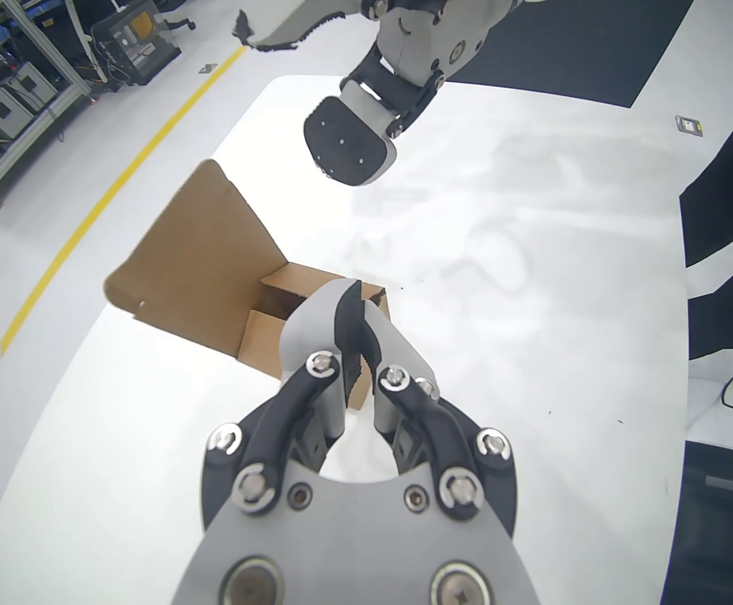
Input: I want to know how far point [196, 545] is from the camera. Give it in cm.
Output: 21.4 cm.
Input: I want to know how far point [241, 483] is from the camera. Give it in cm.
Output: 6.1 cm.
Input: I want to know how far point [95, 424] is from the camera. Give it in cm.
Output: 27.3 cm.
Input: I want to know how far point [127, 290] is from the camera. Give it in cm.
Output: 10.4 cm.
Input: I want to know how far point [467, 204] is from the camera. Give it in cm.
Output: 29.9 cm.
